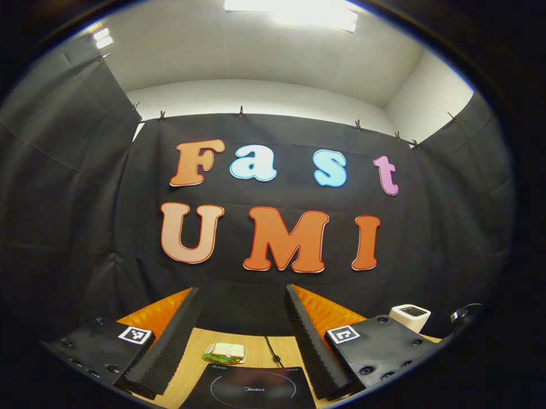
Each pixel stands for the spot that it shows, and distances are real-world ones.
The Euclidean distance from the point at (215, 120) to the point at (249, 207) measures 27.0 in.
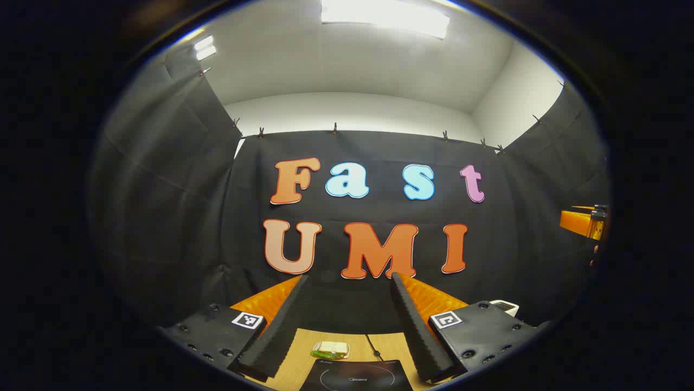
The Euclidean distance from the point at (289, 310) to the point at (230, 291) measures 36.7 in.
